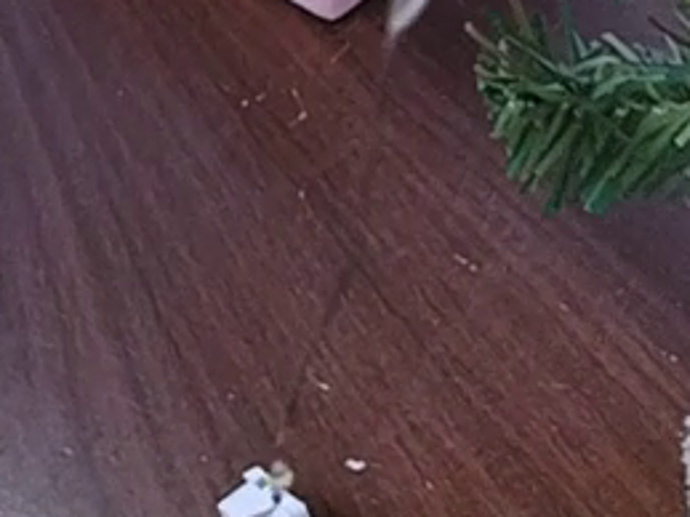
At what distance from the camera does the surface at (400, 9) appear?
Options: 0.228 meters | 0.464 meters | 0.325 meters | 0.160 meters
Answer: 0.325 meters
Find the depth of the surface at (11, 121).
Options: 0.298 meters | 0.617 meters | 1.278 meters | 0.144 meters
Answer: 0.298 meters
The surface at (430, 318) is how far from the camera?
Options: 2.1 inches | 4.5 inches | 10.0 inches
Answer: 10.0 inches
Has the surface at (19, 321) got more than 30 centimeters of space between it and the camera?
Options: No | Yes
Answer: No
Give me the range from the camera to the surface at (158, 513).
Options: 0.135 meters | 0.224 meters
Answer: 0.224 meters
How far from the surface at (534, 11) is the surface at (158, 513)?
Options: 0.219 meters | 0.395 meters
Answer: 0.219 meters
